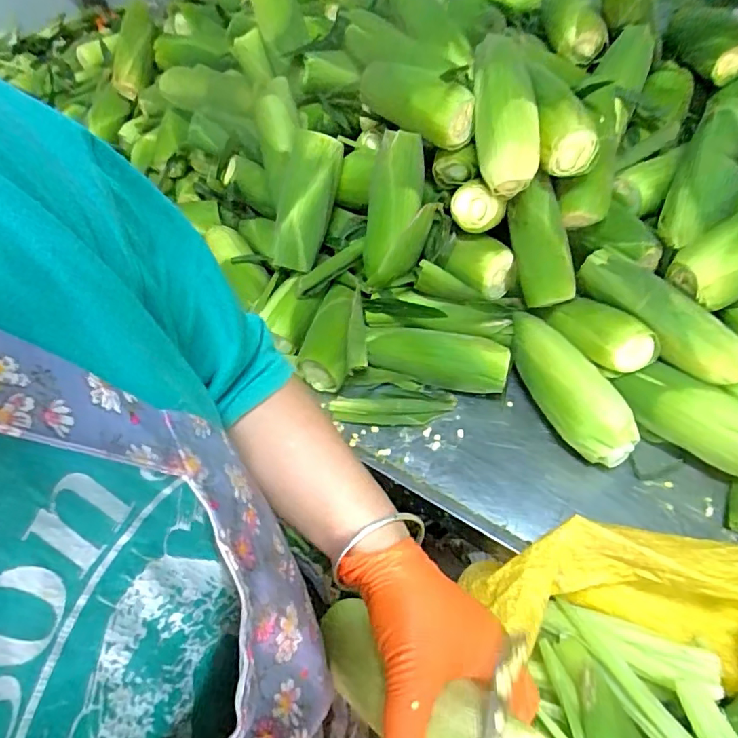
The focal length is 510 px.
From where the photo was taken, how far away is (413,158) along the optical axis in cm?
67.8

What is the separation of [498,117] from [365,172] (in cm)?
25.3

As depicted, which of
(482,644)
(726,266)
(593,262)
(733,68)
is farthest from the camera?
(733,68)

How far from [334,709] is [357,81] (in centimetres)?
72.7

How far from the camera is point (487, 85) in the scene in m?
0.604

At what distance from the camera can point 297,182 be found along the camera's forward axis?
84.3cm

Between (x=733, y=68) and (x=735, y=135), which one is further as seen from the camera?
(x=733, y=68)

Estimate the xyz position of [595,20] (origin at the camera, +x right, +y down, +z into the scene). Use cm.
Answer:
(32.1, -49.3, 71.8)

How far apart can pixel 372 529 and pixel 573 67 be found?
694 millimetres

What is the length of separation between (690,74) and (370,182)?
0.474 m

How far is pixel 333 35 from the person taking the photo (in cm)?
80.0

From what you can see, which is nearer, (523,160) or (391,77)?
(523,160)

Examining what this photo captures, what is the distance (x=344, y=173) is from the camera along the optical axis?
811 millimetres

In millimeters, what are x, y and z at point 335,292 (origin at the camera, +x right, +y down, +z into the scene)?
(-48, -110, 726)

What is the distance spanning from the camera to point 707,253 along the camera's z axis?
0.559 metres

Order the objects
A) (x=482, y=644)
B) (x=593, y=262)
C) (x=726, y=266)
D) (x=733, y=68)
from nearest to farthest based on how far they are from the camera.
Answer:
(x=482, y=644)
(x=726, y=266)
(x=593, y=262)
(x=733, y=68)

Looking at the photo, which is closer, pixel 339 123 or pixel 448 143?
pixel 448 143

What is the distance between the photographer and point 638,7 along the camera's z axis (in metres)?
0.682

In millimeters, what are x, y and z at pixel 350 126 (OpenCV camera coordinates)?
(-27, -351, 735)

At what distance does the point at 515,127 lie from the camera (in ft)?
1.895

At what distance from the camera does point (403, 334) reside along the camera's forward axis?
0.685 meters

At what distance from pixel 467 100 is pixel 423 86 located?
0.236 ft

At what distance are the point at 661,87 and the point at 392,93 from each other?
37.8 centimetres
